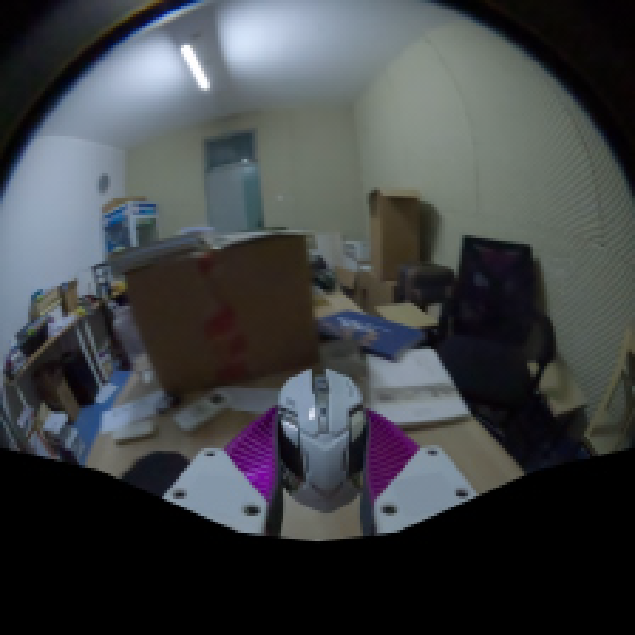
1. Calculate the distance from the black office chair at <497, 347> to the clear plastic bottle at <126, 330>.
It comes to 1.515 m.
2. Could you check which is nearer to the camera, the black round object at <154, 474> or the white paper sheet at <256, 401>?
It looks like the black round object is nearer.
